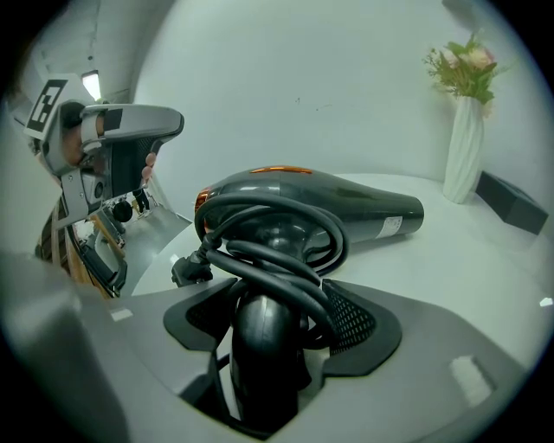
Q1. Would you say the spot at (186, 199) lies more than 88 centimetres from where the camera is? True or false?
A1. true

